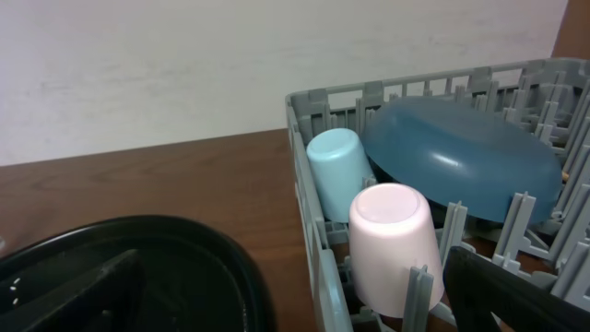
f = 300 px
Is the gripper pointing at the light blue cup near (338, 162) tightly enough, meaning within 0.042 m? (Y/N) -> N.
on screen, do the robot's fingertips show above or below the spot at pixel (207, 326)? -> Above.
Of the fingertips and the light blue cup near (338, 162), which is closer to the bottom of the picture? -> The fingertips.
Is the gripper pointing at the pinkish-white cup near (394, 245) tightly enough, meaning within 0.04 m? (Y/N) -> N.
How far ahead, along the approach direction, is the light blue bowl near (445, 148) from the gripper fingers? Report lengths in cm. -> 17.4 cm.
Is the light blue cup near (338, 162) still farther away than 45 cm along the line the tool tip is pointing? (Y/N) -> N.
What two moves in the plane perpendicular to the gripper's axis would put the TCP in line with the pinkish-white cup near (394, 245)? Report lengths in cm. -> 6.7 cm right and 6.0 cm down.
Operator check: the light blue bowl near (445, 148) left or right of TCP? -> Right.
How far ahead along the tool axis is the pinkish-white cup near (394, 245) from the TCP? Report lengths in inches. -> 3.4 in.
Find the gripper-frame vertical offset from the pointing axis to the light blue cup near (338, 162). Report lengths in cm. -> 5.0 cm down.
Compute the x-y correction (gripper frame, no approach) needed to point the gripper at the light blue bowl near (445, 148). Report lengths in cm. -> 13.4 cm right and 2.4 cm down.
